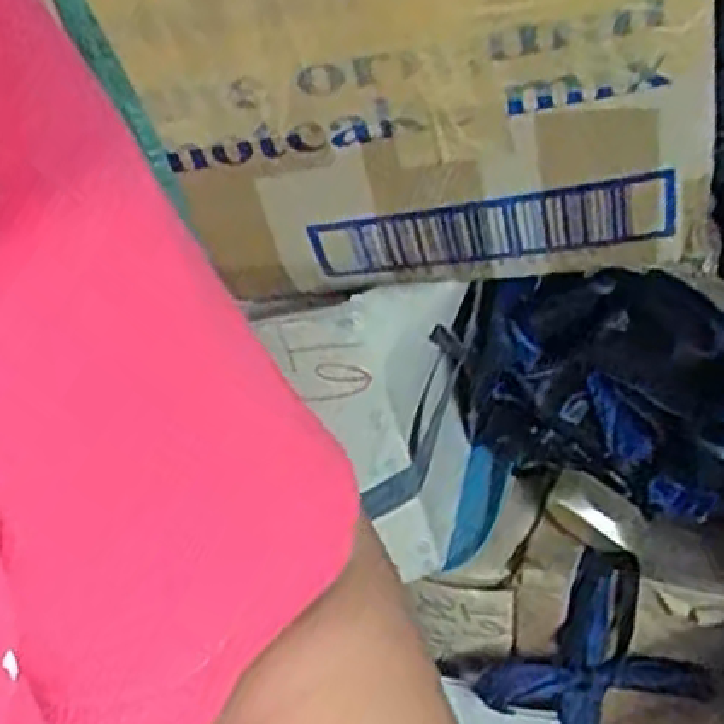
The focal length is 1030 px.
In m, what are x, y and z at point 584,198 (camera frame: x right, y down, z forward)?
(0.094, -0.069, 0.447)

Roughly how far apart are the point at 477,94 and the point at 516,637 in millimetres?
286

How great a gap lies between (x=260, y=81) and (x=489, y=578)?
0.274 meters

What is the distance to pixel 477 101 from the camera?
1.386ft

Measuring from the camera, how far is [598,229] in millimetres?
463

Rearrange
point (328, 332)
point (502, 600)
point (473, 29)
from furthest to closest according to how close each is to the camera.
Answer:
point (502, 600) > point (328, 332) > point (473, 29)

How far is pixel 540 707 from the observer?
1.782 ft

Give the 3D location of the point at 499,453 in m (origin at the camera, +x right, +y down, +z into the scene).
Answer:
(0.078, 0.052, 0.598)

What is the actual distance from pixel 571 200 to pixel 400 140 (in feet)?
0.257

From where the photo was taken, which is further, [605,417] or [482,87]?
[605,417]

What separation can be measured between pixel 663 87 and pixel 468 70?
75 millimetres

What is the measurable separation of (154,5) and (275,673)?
0.268 meters

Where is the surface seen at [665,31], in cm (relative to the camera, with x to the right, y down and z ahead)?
(11.1, -12.2, 39.1)

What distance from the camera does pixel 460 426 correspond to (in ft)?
1.954

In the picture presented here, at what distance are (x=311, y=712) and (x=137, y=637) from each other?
0.045 m

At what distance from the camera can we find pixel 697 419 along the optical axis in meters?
0.529

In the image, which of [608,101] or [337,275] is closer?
[608,101]

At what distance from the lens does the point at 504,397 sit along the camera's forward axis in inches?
22.52

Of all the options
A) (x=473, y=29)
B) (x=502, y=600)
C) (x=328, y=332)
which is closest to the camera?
(x=473, y=29)

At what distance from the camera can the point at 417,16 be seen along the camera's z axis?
393 millimetres

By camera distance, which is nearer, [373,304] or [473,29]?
[473,29]

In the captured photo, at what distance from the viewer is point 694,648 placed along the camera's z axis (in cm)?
51.3

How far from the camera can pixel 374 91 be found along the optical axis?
1.376 ft
